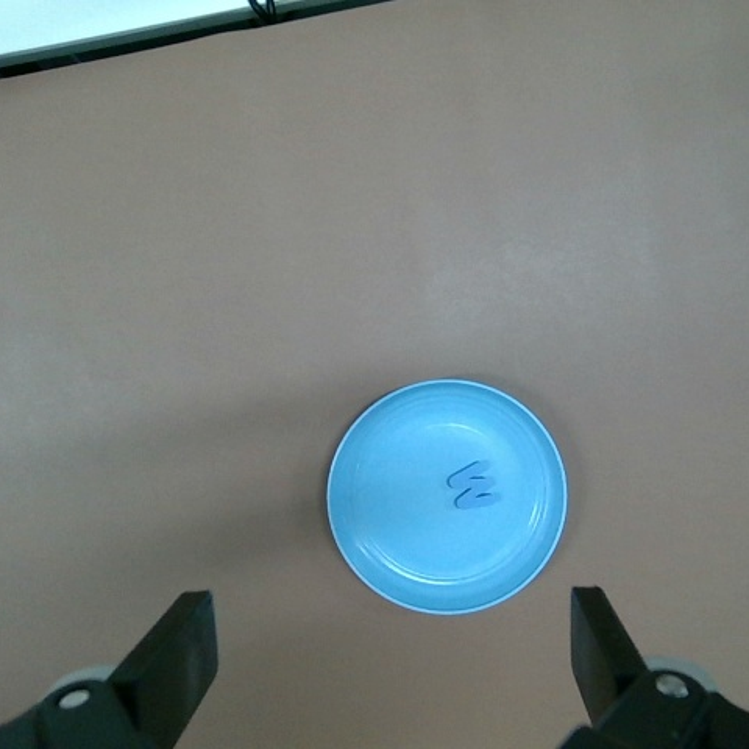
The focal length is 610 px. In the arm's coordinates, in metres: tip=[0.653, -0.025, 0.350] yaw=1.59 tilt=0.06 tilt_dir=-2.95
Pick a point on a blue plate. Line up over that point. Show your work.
Blue plate: at (369, 546)
Going straight down, the gripper lands at: (421, 425)
Gap right in the image ~ -0.046 m
Gap up in the image ~ -0.101 m
Image right, in the arm's axes = (cos(yaw), sin(yaw)) = (cos(1.59), sin(1.59)) = (-0.019, 1.000)
Image up, in the arm's axes = (-sin(yaw), cos(yaw)) = (-1.000, -0.019)
Move = gap right * image right + gap up * image up = -0.046 * (-0.019, 1.000) + (-0.101) * (-1.000, -0.019) = (0.102, -0.044) m
New position = tip + move = (0.653, -0.025) + (0.102, -0.044) = (0.755, -0.069) m
Length of the move = sqrt(0.102**2 + (-0.044)**2) = 0.111 m
Lined up before the move (within 0.02 m)? 0.111 >= 0.02, so no
